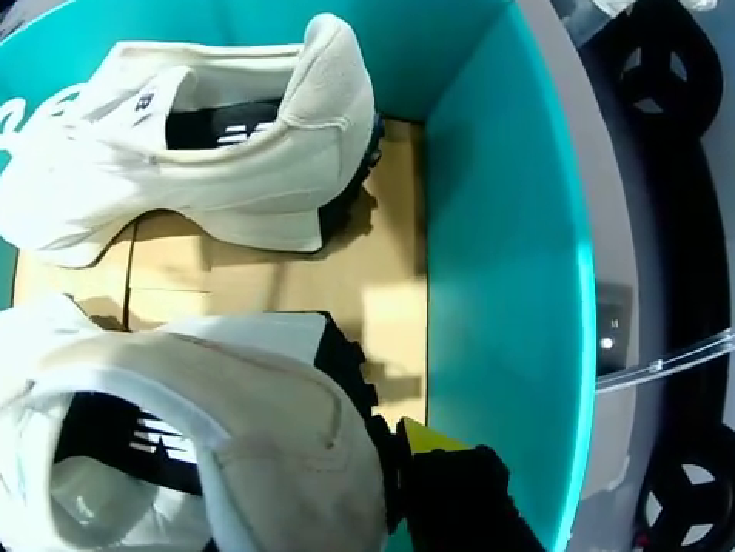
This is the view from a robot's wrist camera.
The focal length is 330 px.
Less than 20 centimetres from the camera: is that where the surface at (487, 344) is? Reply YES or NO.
YES
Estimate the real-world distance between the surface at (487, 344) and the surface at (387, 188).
13.3 centimetres
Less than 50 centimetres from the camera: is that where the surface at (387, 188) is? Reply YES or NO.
YES
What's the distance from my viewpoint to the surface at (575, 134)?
29.8 centimetres
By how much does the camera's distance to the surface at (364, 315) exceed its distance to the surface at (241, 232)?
3.2 centimetres
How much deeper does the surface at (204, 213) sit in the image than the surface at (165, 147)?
4.9 centimetres
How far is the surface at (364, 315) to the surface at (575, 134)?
32.1 centimetres
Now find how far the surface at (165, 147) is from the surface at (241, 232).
7.8 centimetres
